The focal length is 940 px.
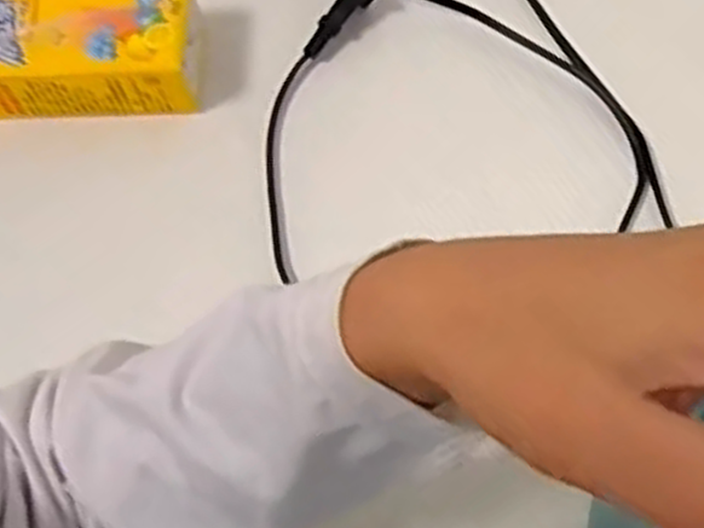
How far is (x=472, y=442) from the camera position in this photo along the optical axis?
278mm

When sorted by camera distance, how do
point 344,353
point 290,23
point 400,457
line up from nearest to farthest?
point 344,353 < point 400,457 < point 290,23

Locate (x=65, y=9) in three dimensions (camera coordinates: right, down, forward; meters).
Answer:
(-0.142, -0.128, 0.467)

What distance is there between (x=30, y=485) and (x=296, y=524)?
0.286 ft

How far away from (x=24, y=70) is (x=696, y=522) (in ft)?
1.29

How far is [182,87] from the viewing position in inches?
18.37

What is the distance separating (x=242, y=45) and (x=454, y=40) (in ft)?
0.38

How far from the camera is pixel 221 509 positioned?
0.993 ft

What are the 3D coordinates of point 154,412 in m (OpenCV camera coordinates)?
(-0.057, 0.043, 0.281)

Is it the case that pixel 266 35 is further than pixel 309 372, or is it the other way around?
pixel 266 35

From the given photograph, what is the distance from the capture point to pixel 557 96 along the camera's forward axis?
0.50m

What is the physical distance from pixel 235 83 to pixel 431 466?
266 mm

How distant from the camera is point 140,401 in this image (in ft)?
0.93

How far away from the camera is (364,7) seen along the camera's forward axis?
19.57 inches

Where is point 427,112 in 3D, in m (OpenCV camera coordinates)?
(0.041, -0.083, 0.506)

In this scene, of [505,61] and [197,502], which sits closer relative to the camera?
[197,502]

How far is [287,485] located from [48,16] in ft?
0.98

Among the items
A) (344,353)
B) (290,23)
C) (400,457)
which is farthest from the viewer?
(290,23)

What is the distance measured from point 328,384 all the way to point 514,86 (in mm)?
306

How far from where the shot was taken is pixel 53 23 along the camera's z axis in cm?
46.4

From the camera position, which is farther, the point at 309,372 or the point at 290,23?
the point at 290,23

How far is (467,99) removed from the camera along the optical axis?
50.5 cm

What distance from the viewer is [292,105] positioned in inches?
19.21
